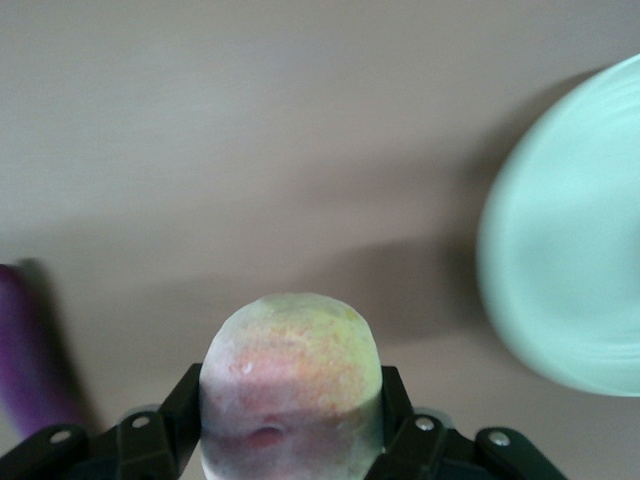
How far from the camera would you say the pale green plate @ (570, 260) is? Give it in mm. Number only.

256

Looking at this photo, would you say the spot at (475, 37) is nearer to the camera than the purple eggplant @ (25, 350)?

yes

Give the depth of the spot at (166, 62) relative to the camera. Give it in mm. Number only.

247

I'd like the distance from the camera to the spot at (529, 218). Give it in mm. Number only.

248

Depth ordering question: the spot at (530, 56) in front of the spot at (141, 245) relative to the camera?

yes

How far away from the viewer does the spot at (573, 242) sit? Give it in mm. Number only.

253

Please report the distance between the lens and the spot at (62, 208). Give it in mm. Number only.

275

